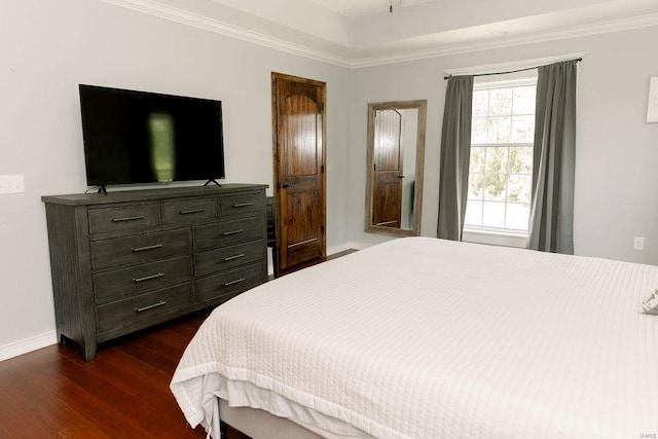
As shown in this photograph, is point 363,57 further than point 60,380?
Yes

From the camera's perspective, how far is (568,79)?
13.1 ft

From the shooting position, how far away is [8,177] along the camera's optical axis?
267 cm

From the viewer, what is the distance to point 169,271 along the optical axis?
309 cm

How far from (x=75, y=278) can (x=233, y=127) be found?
2.04 m

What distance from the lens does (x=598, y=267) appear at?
7.59ft

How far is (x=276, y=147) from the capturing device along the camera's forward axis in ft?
14.9

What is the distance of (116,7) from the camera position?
310 cm

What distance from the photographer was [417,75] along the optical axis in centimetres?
495

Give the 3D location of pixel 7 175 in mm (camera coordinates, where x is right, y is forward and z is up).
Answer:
(-2044, 2668, 281)

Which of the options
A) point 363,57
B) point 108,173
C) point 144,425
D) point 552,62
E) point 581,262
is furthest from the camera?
point 363,57

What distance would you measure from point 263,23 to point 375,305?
10.2 feet

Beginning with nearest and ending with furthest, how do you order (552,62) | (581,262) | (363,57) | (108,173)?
(581,262) < (108,173) < (552,62) < (363,57)

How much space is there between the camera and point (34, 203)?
2.80m

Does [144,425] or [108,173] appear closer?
[144,425]

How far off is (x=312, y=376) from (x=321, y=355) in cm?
8

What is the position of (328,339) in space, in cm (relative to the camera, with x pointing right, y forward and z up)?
(0, 141, -40)

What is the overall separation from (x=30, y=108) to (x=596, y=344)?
10.9 ft

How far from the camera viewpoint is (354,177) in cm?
567

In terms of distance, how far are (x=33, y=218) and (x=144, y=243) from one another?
28.5 inches

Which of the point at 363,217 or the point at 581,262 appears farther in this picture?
the point at 363,217

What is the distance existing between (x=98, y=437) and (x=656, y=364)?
2.24 m

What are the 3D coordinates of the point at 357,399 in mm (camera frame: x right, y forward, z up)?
(87, 1287, -552)
